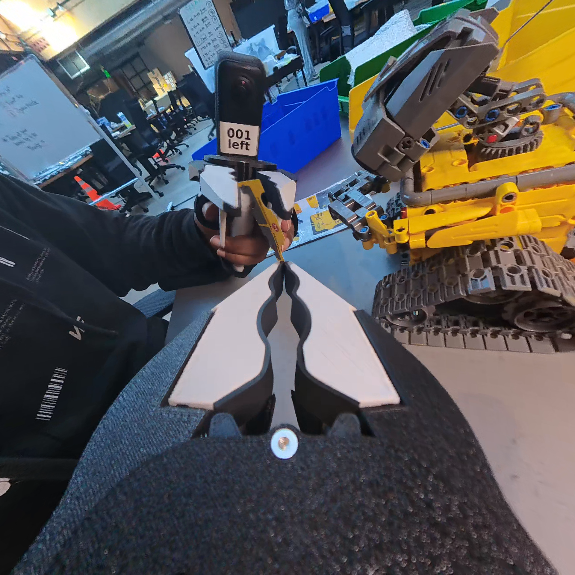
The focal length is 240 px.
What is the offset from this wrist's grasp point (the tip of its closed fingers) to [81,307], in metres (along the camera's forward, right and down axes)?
(0.110, -0.224, 0.036)

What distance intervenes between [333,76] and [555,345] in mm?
760

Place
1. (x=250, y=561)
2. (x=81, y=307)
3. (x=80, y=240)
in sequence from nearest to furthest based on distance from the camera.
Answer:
(x=250, y=561) < (x=81, y=307) < (x=80, y=240)

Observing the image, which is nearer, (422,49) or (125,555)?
(125,555)

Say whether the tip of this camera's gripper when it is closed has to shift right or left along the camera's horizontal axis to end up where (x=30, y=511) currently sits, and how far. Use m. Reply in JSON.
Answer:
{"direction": "left", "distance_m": 0.166}

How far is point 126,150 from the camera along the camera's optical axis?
3677 millimetres

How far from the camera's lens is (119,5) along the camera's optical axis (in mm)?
4262

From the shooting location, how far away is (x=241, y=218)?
0.248 metres

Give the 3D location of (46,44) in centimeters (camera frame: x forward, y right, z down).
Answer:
(429.2, -428.6, -431.8)

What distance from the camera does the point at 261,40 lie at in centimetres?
216.8

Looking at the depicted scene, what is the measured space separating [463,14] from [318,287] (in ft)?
0.502

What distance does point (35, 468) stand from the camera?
16.0cm

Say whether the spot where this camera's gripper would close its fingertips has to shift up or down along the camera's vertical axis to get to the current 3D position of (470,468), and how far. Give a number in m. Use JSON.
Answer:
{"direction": "down", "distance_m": 0.053}

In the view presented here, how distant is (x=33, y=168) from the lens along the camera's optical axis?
90.32 inches

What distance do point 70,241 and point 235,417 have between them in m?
0.376

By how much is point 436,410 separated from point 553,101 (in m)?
0.207

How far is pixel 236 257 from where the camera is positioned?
26.6 centimetres

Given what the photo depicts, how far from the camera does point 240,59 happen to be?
20.5cm

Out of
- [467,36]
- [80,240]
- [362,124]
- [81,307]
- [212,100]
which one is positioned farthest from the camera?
[212,100]

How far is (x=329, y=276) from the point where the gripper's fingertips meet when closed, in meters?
0.141

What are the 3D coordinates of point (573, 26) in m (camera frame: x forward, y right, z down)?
(0.323, 0.384, -0.350)

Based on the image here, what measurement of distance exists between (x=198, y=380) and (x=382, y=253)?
254 mm

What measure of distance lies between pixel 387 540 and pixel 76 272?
367 millimetres

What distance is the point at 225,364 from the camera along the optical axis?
74 mm

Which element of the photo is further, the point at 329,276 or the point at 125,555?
the point at 329,276

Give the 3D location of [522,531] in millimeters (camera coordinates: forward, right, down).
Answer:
(44, 42, 44)
